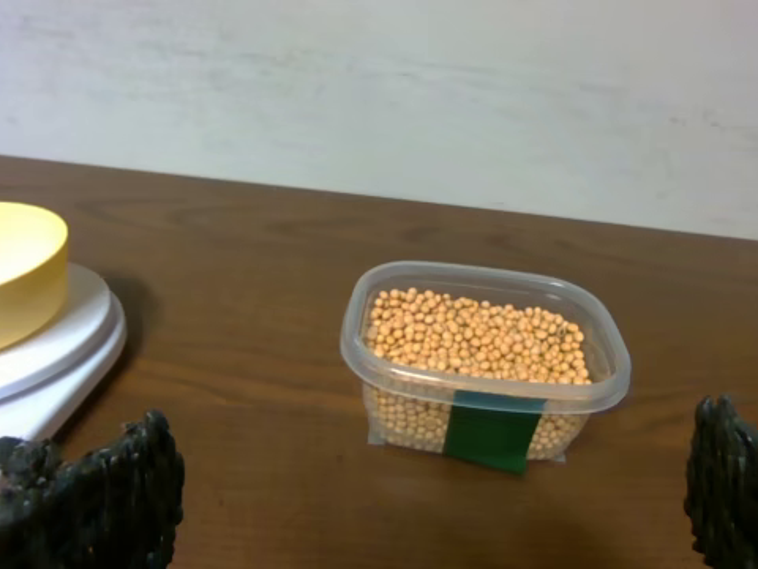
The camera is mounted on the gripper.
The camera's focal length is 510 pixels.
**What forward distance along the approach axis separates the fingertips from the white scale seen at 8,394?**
Approximately 14.3 centimetres.

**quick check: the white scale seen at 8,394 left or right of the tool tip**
Left.

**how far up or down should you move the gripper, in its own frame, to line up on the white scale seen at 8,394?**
9.2 centimetres down.

